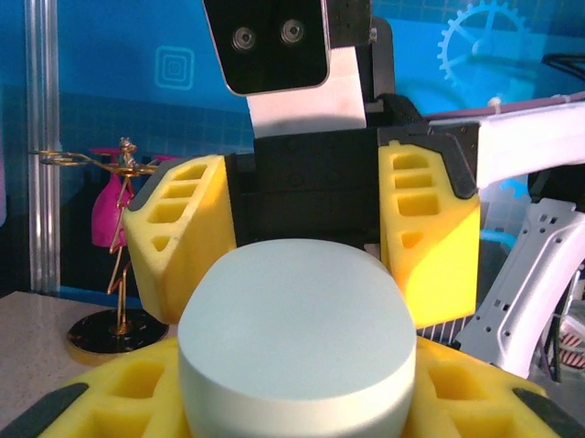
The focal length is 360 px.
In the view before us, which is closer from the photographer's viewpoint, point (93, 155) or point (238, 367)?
point (238, 367)

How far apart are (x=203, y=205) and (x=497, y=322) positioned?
14.54 inches

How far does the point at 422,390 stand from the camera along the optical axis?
6.2 centimetres

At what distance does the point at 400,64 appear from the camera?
0.631 meters

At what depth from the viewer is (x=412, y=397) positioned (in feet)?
0.199

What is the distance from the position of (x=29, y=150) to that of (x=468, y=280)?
0.843 m

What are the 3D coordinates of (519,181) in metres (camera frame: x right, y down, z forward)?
(0.419, -0.069, 0.651)

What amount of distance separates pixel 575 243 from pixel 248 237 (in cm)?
36.2

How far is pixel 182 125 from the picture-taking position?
0.693m

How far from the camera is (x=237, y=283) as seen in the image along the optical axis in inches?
2.84

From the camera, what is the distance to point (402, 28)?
62.1 cm

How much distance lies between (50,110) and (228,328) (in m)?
0.827

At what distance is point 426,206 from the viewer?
96mm

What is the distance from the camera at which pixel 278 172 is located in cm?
14.9

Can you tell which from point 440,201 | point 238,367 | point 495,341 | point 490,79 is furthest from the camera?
point 490,79

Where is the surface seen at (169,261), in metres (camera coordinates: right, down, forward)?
(-0.030, 0.011, 0.088)

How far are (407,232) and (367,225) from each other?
6.7cm

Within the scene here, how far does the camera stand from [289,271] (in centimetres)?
7.5

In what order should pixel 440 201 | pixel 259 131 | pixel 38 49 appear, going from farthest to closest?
pixel 38 49
pixel 259 131
pixel 440 201

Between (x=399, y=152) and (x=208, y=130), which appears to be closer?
(x=399, y=152)

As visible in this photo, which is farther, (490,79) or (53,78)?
(53,78)

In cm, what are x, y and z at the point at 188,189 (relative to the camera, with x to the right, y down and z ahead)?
(-3.4, -1.0, 11.8)
